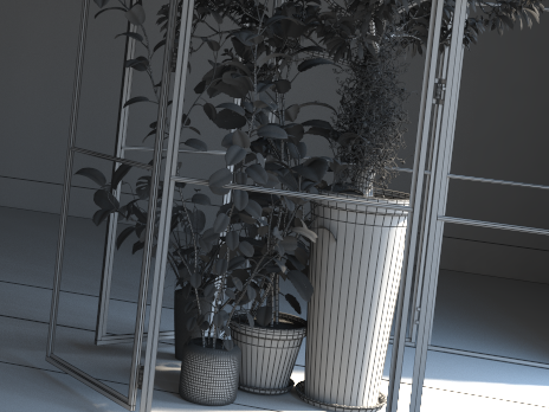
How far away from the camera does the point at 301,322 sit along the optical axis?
18.8ft

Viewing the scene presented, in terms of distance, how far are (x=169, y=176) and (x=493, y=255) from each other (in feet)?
20.2

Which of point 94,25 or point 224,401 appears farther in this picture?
point 94,25

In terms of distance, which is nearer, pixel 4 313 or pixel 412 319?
pixel 4 313

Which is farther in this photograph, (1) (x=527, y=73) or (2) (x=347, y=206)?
(1) (x=527, y=73)

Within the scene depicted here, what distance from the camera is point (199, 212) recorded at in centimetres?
630

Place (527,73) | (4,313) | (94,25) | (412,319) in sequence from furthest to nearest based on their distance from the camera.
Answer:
(94,25) > (527,73) > (412,319) > (4,313)

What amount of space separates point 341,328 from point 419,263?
1.72 meters

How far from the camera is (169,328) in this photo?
21.9 ft

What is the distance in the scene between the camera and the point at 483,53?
10.1m

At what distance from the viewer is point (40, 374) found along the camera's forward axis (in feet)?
17.7

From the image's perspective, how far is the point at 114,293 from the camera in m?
7.51

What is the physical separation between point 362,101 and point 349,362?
1320 mm

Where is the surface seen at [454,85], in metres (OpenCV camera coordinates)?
(0.76, -0.51, 4.42)

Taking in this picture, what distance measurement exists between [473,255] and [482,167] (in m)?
0.85

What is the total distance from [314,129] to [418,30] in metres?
0.83

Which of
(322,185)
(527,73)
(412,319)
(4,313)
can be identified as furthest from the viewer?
(527,73)

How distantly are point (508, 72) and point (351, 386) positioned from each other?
5445 mm

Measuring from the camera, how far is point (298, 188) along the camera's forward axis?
508 cm

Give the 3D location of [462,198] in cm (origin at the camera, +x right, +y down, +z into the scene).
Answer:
(180, -8, 1024)

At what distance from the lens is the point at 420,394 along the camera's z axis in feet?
15.0

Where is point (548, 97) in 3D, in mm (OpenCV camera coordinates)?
(2584, -1029, 10012)

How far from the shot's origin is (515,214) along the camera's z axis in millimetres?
10168
